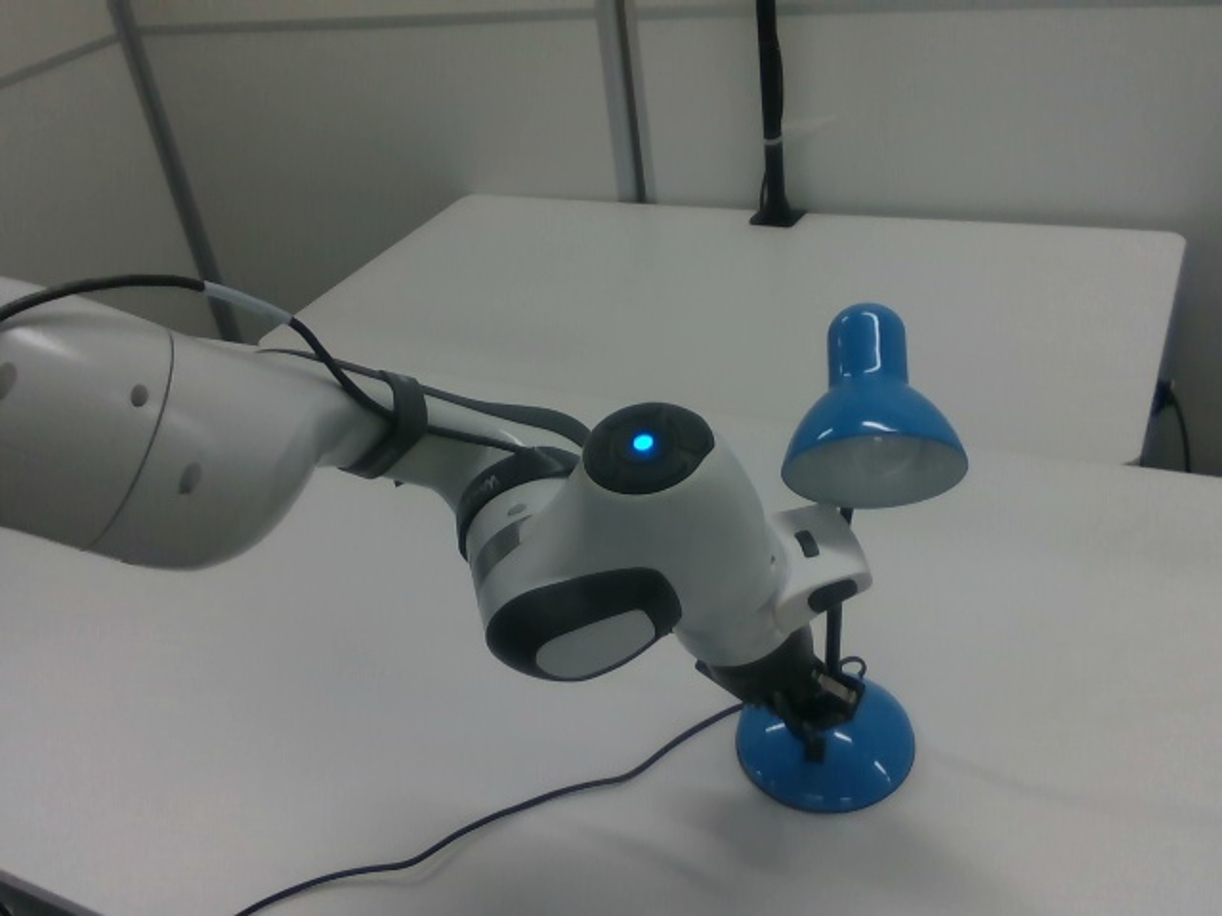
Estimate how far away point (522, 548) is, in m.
0.650
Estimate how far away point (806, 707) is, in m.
0.838
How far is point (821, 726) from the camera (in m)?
0.821
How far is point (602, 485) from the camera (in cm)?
61.7
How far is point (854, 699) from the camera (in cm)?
78.5
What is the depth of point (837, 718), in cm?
79.3
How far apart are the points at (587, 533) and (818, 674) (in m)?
0.244
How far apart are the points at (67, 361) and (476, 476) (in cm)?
27.2
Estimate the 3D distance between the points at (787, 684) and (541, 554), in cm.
22.0
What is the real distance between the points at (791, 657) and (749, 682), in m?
0.032
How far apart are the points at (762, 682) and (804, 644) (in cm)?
3.8
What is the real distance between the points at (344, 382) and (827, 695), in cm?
39.1
